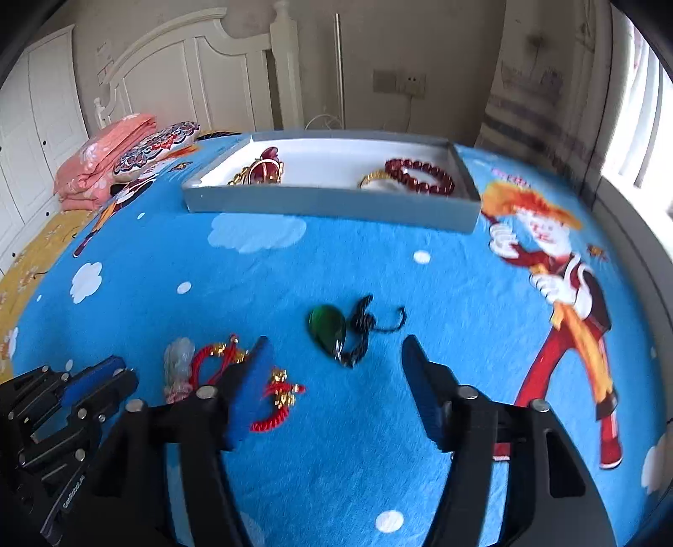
### Which sits closer to the camera, point (233, 152) or point (242, 488), in this frame?
point (242, 488)

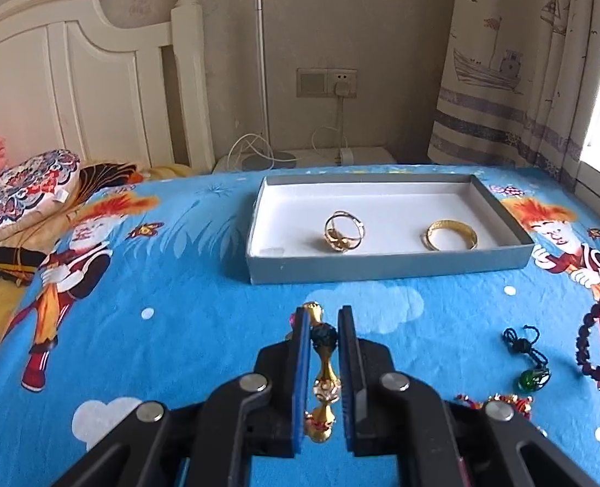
### Which sits closer to the camera, point (113, 4) or point (301, 460), in this frame?
point (301, 460)

